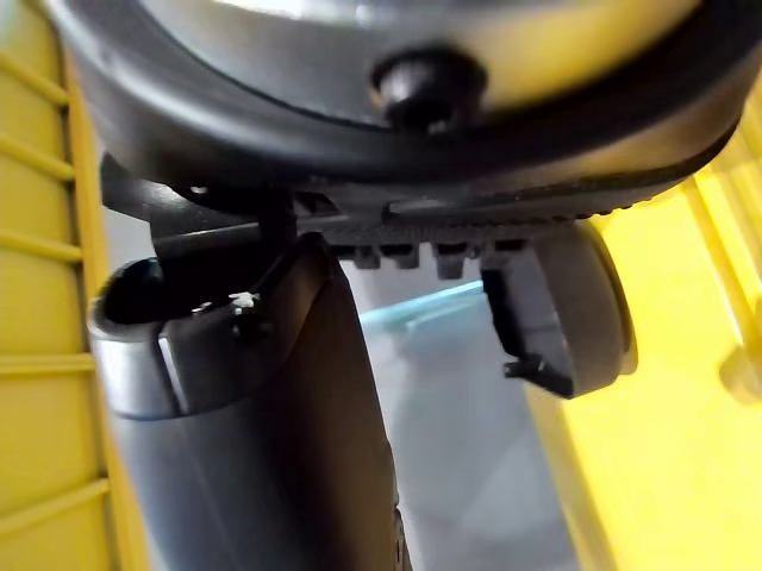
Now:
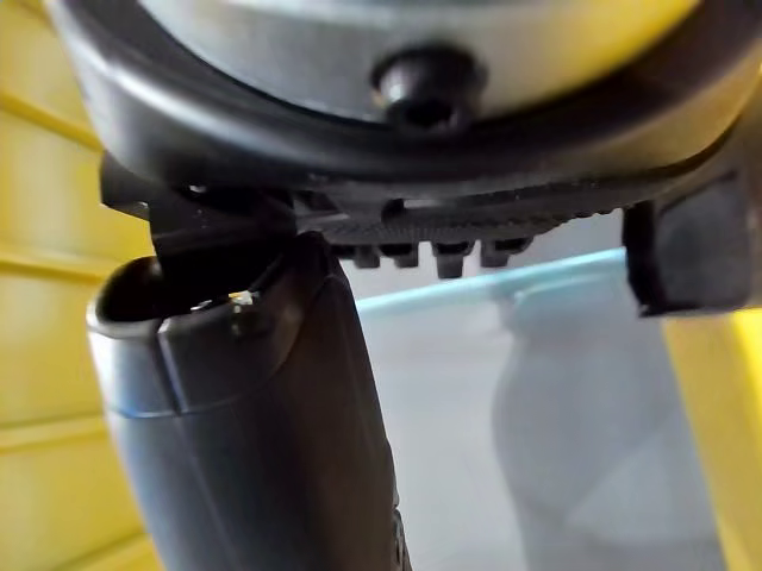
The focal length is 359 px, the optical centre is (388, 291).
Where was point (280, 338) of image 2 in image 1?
on the gripper
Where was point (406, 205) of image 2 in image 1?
on the gripper
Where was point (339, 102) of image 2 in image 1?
moved
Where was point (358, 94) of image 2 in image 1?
moved
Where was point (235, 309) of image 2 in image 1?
on the gripper
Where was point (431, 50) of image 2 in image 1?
on the gripper
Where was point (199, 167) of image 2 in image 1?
on the gripper
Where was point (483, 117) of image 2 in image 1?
on the gripper
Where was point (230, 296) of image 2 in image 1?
on the gripper
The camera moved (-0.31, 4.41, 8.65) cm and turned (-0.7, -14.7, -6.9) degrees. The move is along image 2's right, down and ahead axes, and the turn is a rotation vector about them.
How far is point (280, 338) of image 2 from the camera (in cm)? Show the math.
Same point in image 1: it moves with the camera, so can't triangulate
Depth ≈ 5.6 cm
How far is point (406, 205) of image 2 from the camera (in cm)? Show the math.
Same point in image 1: it moves with the camera, so can't triangulate
Depth ≈ 7.2 cm
